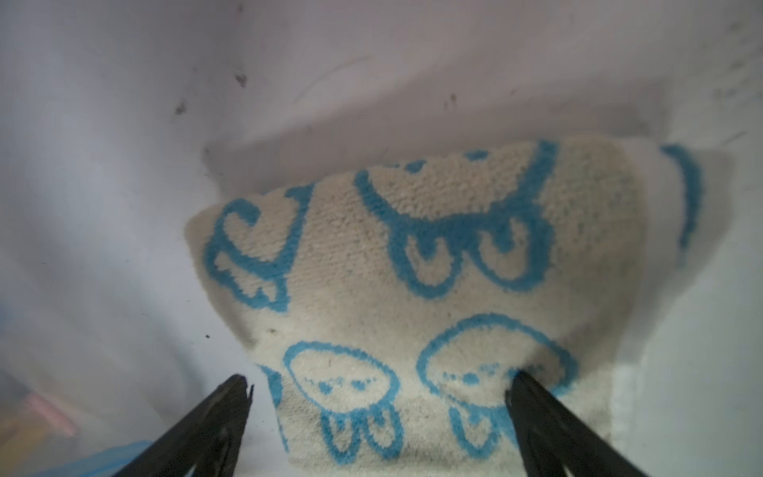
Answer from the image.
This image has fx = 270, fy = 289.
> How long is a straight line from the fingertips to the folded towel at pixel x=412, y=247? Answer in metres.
0.051 metres
